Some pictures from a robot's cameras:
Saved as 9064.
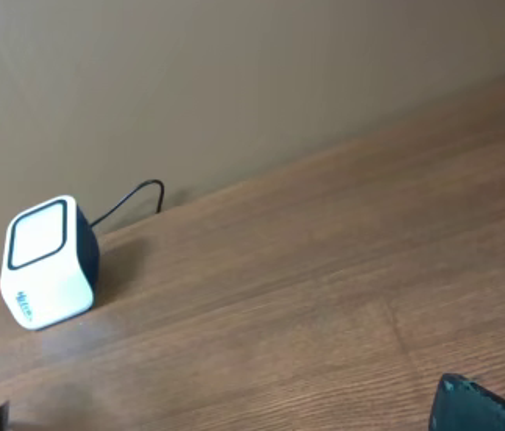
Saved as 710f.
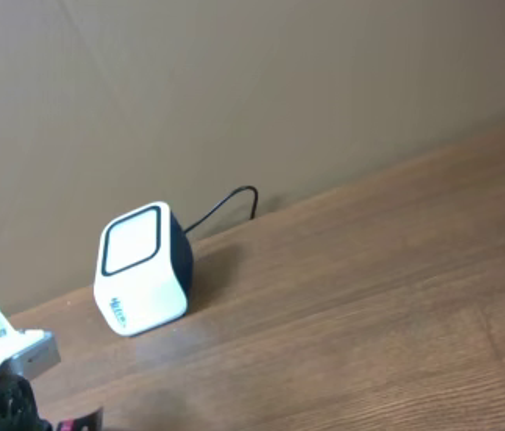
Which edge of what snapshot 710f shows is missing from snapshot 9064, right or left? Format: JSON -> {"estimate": "left"}
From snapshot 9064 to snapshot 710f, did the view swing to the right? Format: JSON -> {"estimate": "no"}
